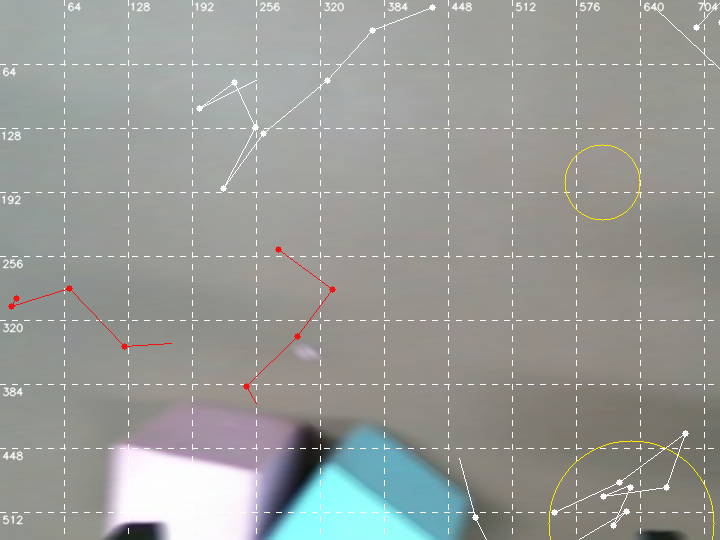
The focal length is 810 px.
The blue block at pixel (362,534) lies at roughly 32.5 cm from the camera.
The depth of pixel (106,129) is 38.4 cm.
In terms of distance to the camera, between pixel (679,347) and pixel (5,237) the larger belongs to pixel (5,237).
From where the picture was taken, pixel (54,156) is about 39.2 cm away.
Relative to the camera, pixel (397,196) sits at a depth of 35.8 cm.
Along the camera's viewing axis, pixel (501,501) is 36.9 cm out.
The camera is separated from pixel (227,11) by 36.3 cm.
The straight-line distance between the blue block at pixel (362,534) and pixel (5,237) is 22.4 cm.
